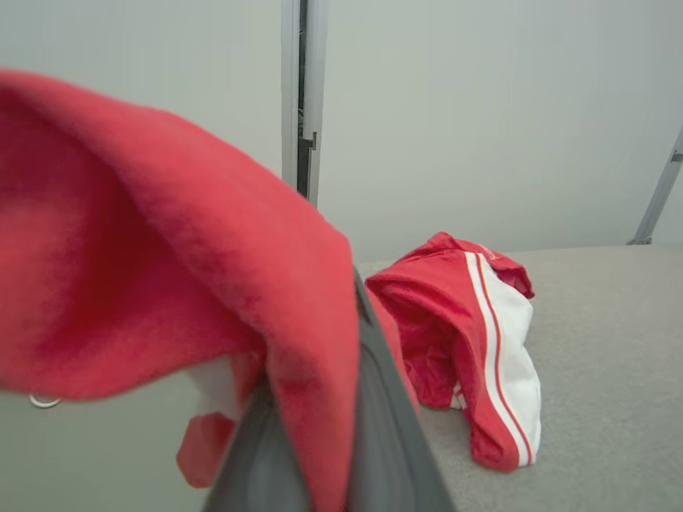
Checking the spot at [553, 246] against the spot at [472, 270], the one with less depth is the spot at [472, 270].
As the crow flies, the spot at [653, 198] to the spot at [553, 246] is 39.3 cm.
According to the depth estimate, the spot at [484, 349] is 25.0 cm from the camera.
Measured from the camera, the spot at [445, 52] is 67.4 cm away.
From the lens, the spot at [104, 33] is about 49.5 cm away.
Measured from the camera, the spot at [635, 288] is 44.7 cm away.
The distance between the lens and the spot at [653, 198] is 108.8 cm.
